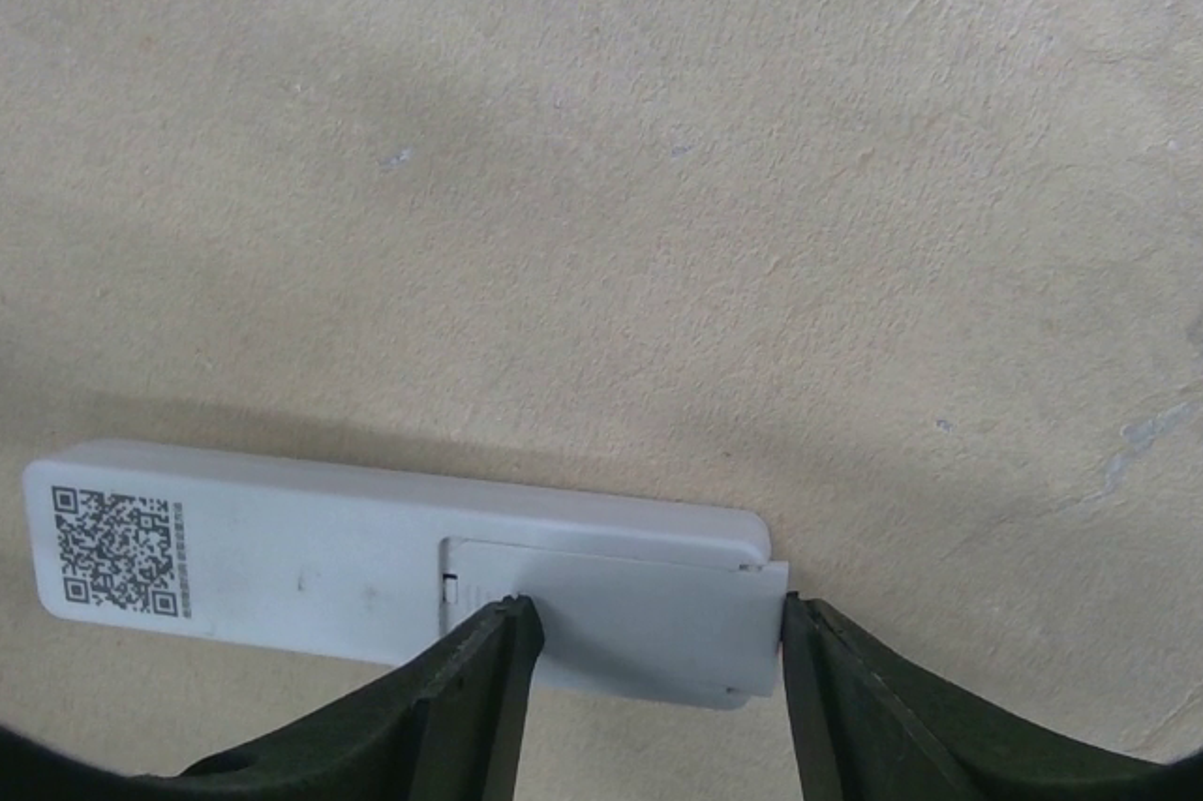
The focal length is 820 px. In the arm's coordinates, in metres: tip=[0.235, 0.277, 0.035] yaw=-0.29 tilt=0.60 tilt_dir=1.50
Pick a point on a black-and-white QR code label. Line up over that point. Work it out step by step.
Black-and-white QR code label: at (119, 531)
Where the gripper would land: (658, 600)
Offset right in the image ≈ -0.108 m
Offset up in the image ≈ 0.008 m
Image right, in the arm's axes = (cos(yaw), sin(yaw)) = (cos(-0.29), sin(-0.29)) = (0.958, -0.286)
Image up, in the arm's axes = (-sin(yaw), cos(yaw)) = (0.286, 0.958)
Move = offset right · image right + offset up · image up = -0.108 · (0.958, -0.286) + 0.008 · (0.286, 0.958) = (-0.101, 0.039) m
Goal = tip + move = (0.235, 0.277) + (-0.101, 0.039) = (0.134, 0.316) m
Distance to move = √((-0.101)² + 0.039²) = 0.108 m
Lined up before the move (within 0.02 m)? 0.108 ≥ 0.02, so no
